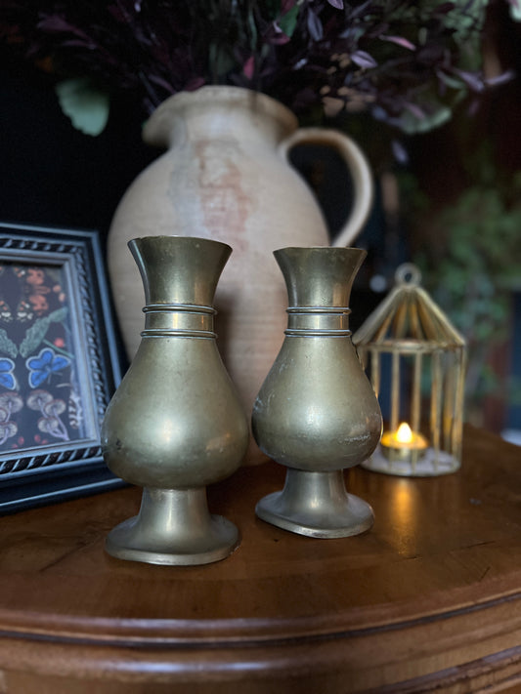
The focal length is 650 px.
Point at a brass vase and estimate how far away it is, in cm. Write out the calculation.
Position in the image: (175, 412)
Opposite edges: (172, 561), (181, 239)
Size in the image = √((181 - 172)² + (561 - 239)²) = 322 px
True size ≈ 17.5 cm
Depth = focal length × true size / size in the image = 650 × 17.5 / 322 = 35.3 cm
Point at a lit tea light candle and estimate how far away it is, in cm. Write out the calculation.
Position in the image: (404, 443)
Opposite edges: (380, 441), (426, 445)
Size in the image = √((426 - 380)² + (445 - 441)²) = 46 px
True size ≈ 3.8 cm
Depth = focal length × true size / size in the image = 650 × 3.8 / 46 = 53.7 cm
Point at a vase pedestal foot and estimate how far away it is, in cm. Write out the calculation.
Position in the image: (173, 530)
Opposite edges: (108, 533), (237, 529)
Size in the image = √((237 - 108)² + (533 - 529)²) = 129 px
True size ≈ 7.0 cm
Depth = focal length × true size / size in the image = 650 × 7.0 / 129 = 35.3 cm
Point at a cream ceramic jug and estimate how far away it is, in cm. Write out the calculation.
Position in the image: (231, 210)
Opposite edges: (237, 90), (248, 462)
Size in the image = √((248 - 237)² + (462 - 90)²) = 372 px
True size ≈ 28.0 cm
Depth = focal length × true size / size in the image = 650 × 28.0 / 372 = 48.9 cm
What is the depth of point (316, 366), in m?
0.378
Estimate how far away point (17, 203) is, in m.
0.499
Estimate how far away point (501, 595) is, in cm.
32.5
